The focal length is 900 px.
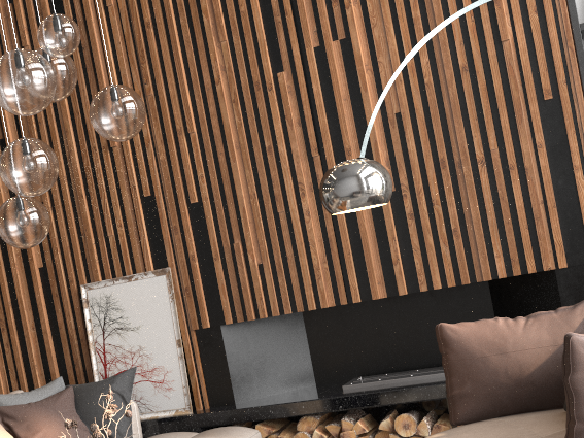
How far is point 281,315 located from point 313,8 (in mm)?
2025

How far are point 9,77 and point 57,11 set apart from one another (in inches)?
135

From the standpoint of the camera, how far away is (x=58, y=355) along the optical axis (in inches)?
252

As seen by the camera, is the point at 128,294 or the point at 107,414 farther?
the point at 128,294

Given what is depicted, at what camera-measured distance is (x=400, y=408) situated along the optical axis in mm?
5964

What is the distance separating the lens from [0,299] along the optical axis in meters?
6.56

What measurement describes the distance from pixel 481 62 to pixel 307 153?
1.17 meters

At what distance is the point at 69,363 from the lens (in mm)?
6363

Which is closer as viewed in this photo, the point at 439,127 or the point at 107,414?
the point at 107,414

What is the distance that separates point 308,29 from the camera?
5737 millimetres

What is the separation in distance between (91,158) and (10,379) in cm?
179

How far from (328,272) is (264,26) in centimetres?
162

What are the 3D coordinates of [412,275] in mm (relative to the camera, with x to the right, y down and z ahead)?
(732, 351, 5566)

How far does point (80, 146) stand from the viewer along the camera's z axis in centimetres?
630

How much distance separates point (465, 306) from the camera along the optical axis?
5.91 meters

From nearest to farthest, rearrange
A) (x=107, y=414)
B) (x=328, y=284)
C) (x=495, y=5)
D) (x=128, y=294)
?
(x=107, y=414)
(x=495, y=5)
(x=328, y=284)
(x=128, y=294)

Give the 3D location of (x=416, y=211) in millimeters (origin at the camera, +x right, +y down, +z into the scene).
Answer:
(749, -37, 5555)

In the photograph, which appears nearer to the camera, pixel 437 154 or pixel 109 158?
pixel 437 154

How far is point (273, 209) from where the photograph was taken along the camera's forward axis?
5853 millimetres

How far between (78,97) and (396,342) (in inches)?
109

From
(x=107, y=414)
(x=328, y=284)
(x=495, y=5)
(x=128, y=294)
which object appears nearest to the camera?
(x=107, y=414)

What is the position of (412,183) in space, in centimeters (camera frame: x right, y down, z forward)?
(72, -20, 556)

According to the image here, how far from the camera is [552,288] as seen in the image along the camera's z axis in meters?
5.35
